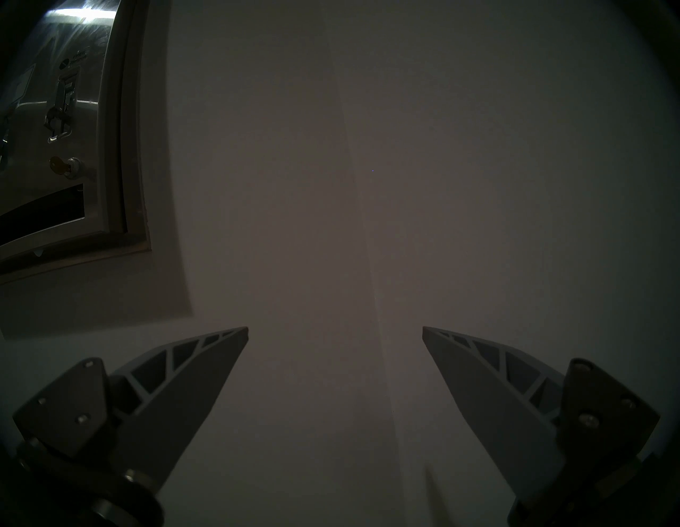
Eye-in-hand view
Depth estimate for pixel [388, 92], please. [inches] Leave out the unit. 11.0
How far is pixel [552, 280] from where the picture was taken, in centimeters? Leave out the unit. 21.1
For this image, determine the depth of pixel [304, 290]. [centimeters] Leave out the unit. 30.8
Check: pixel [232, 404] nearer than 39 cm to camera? yes
